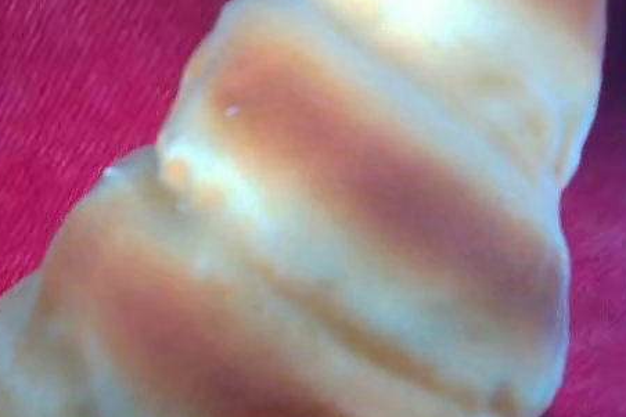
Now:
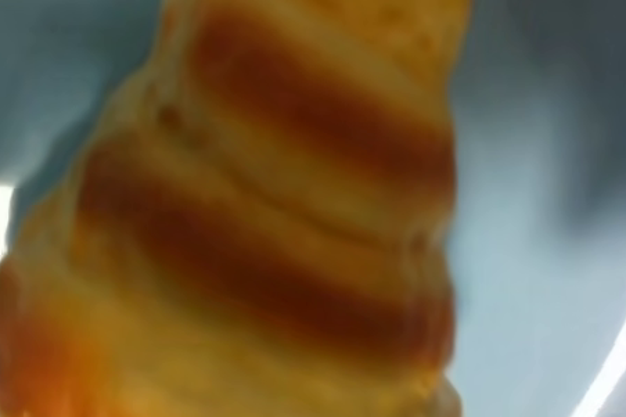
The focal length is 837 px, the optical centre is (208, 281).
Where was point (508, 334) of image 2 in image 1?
out of view
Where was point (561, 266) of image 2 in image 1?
out of view
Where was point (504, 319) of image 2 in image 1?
out of view
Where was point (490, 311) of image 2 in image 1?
out of view
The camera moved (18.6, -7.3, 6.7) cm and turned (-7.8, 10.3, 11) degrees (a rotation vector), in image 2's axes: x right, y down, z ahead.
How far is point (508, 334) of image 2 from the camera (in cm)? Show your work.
In image 1: out of view, so can't triangulate
Depth ~ 16.1 cm
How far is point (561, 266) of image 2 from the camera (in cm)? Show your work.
In image 1: out of view, so can't triangulate
Depth ~ 15.4 cm
